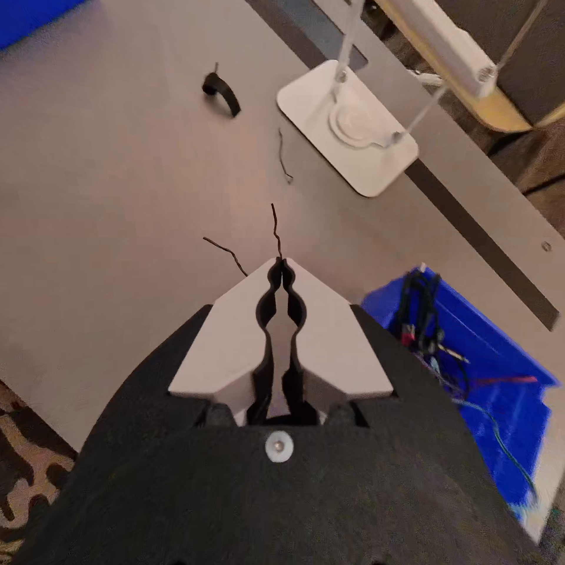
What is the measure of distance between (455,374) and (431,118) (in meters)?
0.452

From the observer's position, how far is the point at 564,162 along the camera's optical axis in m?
1.704

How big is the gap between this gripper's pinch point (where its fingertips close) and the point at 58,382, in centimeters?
27.1

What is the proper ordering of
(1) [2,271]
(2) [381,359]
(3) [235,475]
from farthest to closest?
1. (1) [2,271]
2. (2) [381,359]
3. (3) [235,475]

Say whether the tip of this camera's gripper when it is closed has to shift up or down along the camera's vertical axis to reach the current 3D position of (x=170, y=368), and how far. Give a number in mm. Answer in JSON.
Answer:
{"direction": "down", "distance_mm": 40}

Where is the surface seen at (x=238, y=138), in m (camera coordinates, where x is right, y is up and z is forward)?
(-0.063, 0.209, 0.343)

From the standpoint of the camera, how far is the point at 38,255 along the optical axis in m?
0.258

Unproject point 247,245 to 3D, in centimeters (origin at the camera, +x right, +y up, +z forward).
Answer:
(-4.7, 5.0, 31.6)

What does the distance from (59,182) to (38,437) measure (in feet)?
0.958

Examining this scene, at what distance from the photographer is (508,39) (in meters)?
0.211

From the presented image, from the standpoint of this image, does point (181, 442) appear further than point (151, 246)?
No

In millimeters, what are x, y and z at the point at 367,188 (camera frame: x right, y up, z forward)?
(134, 149, 375)

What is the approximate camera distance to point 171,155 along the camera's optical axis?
31.5 cm

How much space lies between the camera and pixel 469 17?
214 millimetres

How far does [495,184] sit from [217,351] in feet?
1.983

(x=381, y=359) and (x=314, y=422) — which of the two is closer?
(x=381, y=359)

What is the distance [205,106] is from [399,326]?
391 mm

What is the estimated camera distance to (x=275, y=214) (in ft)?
1.095

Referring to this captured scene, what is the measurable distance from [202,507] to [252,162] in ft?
1.208

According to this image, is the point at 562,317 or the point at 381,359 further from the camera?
the point at 562,317

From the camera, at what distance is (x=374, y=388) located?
65mm

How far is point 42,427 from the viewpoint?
27.1cm

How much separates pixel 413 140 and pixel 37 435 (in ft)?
2.214

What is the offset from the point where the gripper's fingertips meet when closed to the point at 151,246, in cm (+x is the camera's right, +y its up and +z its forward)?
(-15.9, 2.8, 13.5)

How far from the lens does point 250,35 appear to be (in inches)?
15.11

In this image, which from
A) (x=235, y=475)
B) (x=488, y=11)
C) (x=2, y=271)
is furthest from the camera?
(x=2, y=271)

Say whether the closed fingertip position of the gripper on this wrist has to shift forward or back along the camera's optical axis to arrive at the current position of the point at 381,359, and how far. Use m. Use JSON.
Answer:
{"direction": "back", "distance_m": 0.079}
